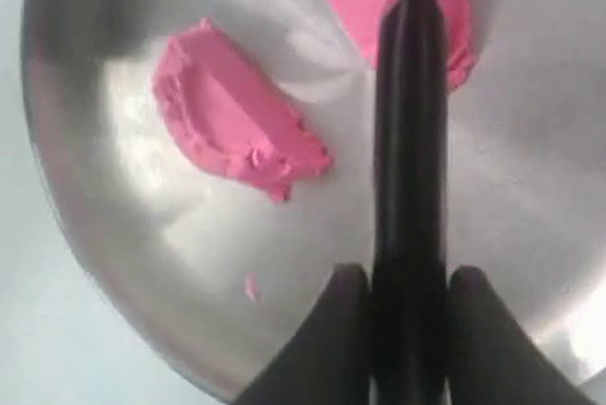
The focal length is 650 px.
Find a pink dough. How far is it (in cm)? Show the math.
Position in the image: (232, 121)
Endpoints: (165, 54), (292, 184)
Size in pixels = √((292 − 165)² + (184 − 54)²) = 182 px
Actual size ≈ 6.8 cm
Distance = focal length × actual size / size in pixels = 650 × 6.8 / 182 = 24.3 cm
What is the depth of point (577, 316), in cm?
21.7
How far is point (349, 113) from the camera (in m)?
0.241
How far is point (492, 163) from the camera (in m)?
0.226
